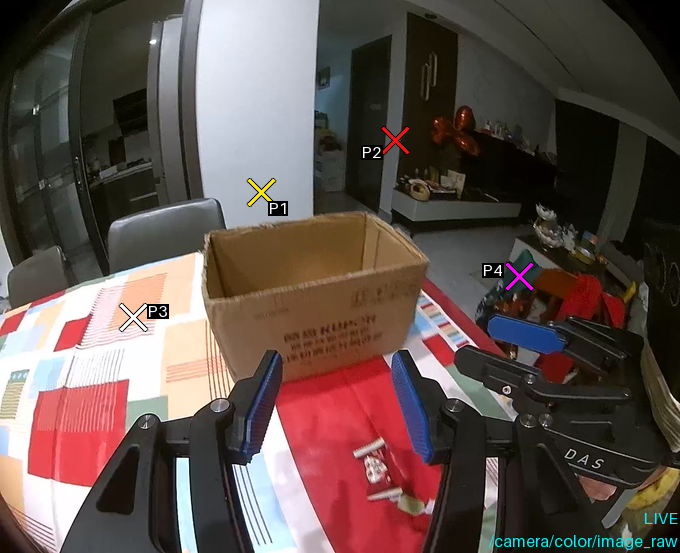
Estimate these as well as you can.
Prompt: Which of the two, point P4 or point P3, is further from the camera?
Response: point P4

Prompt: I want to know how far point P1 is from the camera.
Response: 129 cm

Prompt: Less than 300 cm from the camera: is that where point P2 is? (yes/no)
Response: yes

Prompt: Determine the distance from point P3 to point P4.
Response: 81 cm

